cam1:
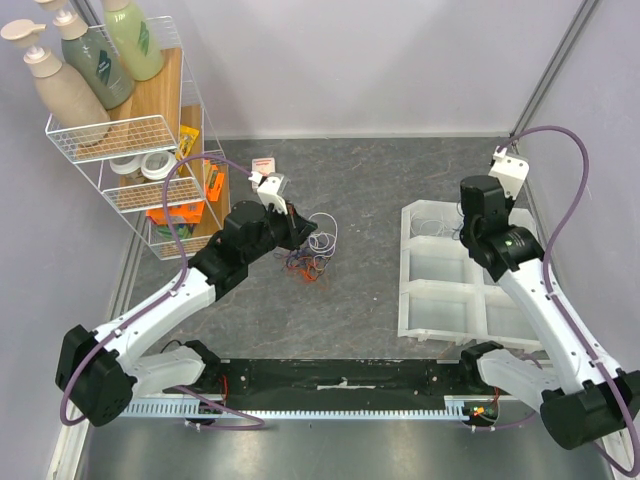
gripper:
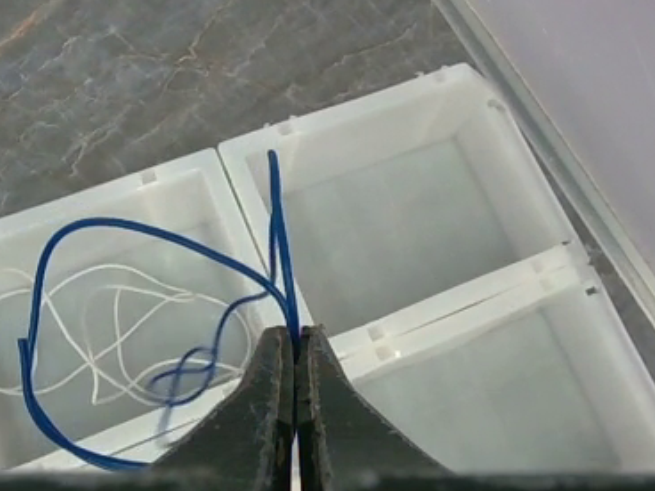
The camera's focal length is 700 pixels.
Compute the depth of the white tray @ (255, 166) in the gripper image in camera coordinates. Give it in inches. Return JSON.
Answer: {"answer_in": 13.7}
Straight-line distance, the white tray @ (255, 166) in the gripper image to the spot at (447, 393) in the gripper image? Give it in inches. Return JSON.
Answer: {"answer_in": 6.7}
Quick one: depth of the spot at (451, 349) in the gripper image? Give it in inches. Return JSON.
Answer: {"answer_in": 15.9}
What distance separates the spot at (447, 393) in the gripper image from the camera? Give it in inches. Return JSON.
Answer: {"answer_in": 15.6}
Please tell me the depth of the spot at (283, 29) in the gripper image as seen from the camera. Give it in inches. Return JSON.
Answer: {"answer_in": 18.1}
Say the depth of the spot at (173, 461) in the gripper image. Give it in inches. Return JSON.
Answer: {"answer_in": 3.2}
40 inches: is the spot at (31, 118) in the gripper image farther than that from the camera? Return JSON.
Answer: {"answer": false}
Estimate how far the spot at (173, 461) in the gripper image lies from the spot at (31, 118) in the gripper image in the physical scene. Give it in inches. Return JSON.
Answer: {"answer_in": 15.3}
